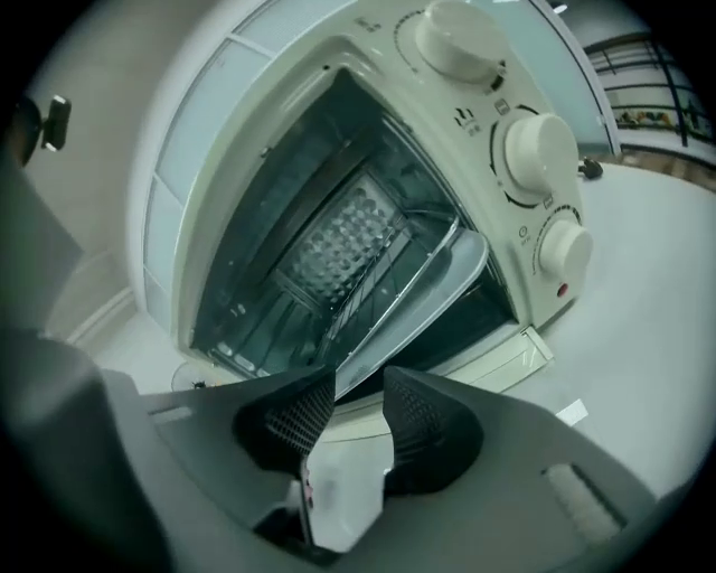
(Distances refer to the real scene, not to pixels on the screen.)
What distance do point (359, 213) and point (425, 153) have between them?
0.800 feet

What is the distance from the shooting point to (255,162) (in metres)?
0.069

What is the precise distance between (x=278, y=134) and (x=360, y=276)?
311mm

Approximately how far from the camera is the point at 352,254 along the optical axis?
34.5cm

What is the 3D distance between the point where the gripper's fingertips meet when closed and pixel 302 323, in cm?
27.7

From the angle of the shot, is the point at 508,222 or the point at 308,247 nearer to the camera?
the point at 508,222

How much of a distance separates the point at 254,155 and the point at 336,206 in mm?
241

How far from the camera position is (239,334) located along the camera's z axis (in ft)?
0.760

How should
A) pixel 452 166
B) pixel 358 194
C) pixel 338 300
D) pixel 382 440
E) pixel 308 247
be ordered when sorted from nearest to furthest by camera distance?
1. pixel 452 166
2. pixel 382 440
3. pixel 358 194
4. pixel 308 247
5. pixel 338 300

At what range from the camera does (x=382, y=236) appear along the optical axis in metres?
0.321

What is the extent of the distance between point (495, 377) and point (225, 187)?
22.9 centimetres

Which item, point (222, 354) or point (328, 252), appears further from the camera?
point (328, 252)

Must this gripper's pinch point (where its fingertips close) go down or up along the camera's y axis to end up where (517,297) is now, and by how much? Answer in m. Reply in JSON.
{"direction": "up", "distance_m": 0.044}

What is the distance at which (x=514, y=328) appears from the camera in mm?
113

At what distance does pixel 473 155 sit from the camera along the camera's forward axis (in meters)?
0.054

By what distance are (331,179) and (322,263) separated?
0.178 meters

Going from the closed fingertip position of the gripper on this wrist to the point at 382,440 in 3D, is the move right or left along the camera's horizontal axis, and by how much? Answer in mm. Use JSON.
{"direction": "right", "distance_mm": 29}

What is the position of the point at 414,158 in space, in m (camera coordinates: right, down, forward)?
(0.031, -0.074, 0.084)

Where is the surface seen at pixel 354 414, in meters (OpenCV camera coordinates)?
(-0.009, 0.166, 0.183)

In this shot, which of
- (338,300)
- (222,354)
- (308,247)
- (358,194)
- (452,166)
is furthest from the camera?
(338,300)

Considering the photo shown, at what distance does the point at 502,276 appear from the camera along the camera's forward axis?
0.299ft

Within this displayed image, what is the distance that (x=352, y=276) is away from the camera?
1.217 ft

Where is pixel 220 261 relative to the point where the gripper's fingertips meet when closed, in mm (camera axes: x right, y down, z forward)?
(-109, -72, 9)

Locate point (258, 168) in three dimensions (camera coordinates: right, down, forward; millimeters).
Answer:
(-55, -63, 73)

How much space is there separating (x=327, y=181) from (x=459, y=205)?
204 mm

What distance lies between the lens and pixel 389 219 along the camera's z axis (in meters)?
0.302

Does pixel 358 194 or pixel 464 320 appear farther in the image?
pixel 358 194
